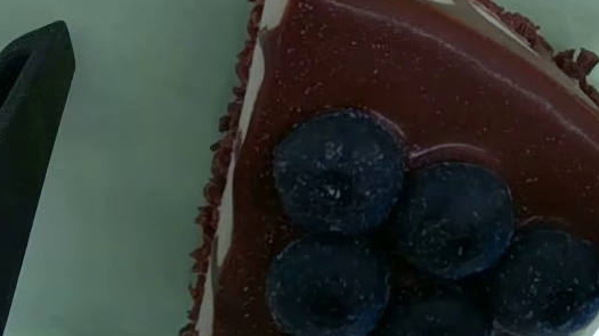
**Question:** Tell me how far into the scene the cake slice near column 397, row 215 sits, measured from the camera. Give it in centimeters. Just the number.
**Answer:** 9.4

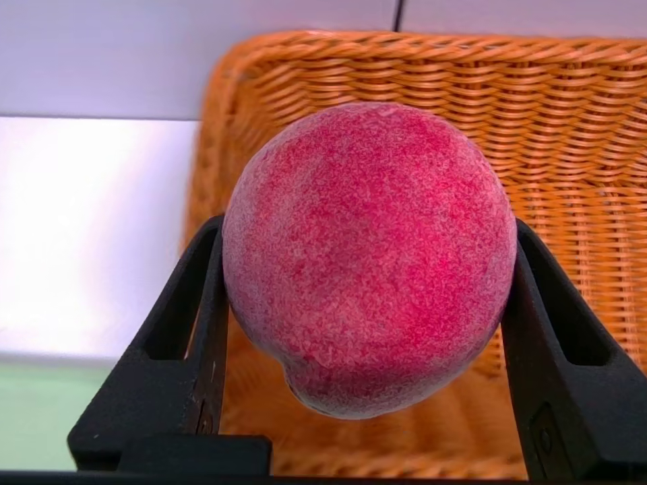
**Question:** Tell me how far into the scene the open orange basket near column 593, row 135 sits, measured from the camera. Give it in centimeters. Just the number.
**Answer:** 23.8

